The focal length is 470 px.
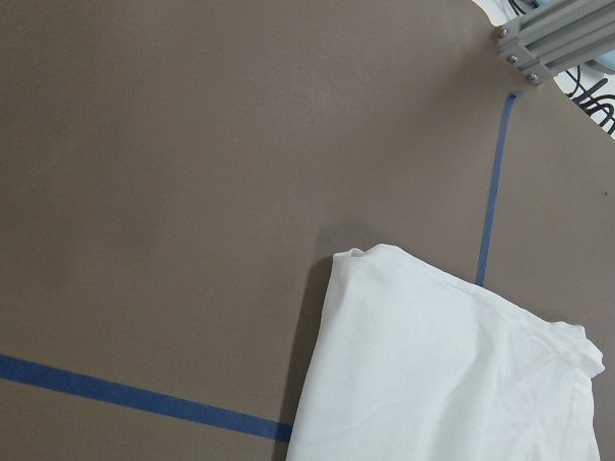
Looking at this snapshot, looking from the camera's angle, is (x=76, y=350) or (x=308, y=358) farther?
(x=308, y=358)

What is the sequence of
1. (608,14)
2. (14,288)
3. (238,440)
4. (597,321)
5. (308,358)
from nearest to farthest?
(14,288), (238,440), (308,358), (608,14), (597,321)

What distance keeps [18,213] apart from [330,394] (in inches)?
7.83

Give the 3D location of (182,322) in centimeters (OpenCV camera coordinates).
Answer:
(-6.9, 5.1, 26.0)

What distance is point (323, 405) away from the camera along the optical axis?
0.944 feet

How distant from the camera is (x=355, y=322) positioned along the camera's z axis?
0.987ft

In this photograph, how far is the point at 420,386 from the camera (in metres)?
0.33

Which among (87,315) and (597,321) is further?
(597,321)

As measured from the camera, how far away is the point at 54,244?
23.3 cm

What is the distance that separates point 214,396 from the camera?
0.26 metres

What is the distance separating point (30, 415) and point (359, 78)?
0.979 feet

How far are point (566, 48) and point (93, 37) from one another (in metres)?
0.39

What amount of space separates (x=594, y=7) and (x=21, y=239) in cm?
44.4

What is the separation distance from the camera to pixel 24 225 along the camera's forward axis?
0.23m

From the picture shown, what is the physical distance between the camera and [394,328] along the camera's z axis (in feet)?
1.05

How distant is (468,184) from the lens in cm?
40.9

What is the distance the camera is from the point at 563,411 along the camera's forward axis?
1.366 ft

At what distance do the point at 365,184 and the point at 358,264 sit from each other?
0.237ft

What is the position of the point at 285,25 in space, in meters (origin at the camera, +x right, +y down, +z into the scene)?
(-0.015, -0.142, 0.330)

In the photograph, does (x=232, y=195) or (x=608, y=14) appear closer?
(x=232, y=195)

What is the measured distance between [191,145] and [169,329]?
107 millimetres

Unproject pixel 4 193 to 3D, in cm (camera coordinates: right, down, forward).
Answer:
(-14.5, -1.8, 22.5)

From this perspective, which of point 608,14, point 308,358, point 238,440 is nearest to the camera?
point 238,440
